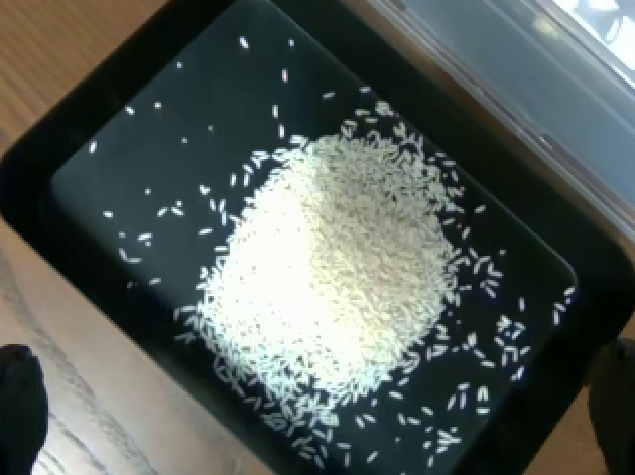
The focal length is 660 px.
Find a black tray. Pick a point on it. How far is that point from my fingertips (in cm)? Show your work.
Where the fingertips would meet: at (306, 377), depth ≈ 9.5 cm
Black tray: at (172, 147), depth ≈ 34.2 cm
Forward = object depth − fingertip depth = 34.2 − 9.5 = 24.7 cm
Right of the fingertips ≈ -7.3 cm
Down from the fingertips ≈ -3.3 cm
Total distance = √(forward² + right² + down²) = √(24.7² + (-7.3)² + (-3.3)²) = 26.0 cm
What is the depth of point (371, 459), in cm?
32.0
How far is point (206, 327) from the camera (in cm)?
32.4
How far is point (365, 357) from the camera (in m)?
0.330
